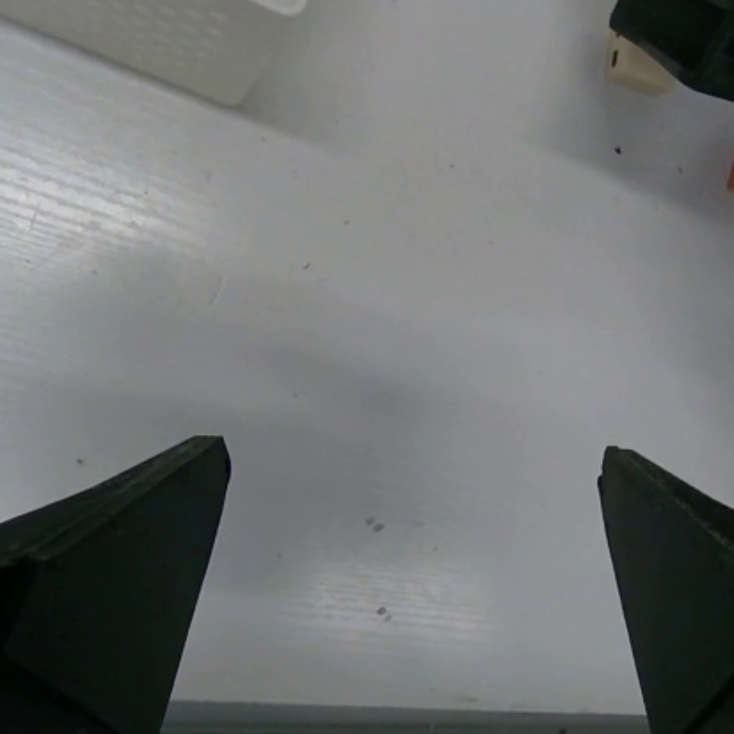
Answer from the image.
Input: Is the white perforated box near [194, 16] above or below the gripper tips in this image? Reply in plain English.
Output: In the image, the white perforated box near [194, 16] is above the gripper tips.
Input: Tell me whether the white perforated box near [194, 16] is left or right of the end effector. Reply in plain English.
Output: Relative to the gripper, the white perforated box is on the left.
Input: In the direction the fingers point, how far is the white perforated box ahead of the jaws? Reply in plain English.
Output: In the gripper's forward direction, the gap from the tips to the white perforated box measures 10 cm.
